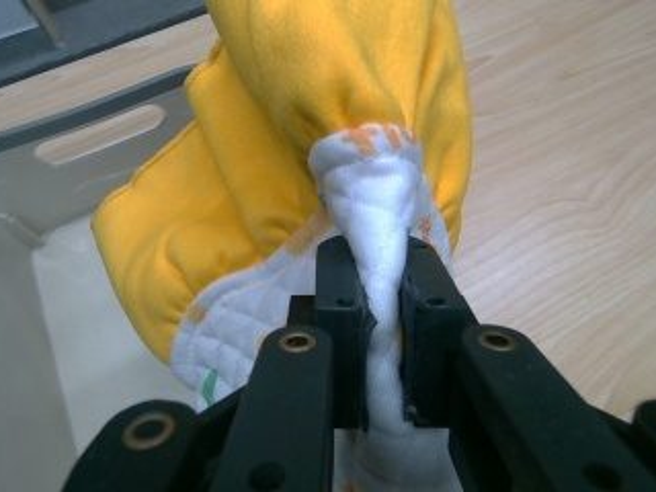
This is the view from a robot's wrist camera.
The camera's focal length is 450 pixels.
> What's the distance to the surface at (185, 253) from the camera position?
16.1 centimetres.
> Looking from the camera, how much further away is the surface at (42, 70) than the surface at (68, 111)?
90.4 centimetres.
> Which one is farther, camera-wise: the surface at (388, 281) or the surface at (9, 203)?
The surface at (9, 203).
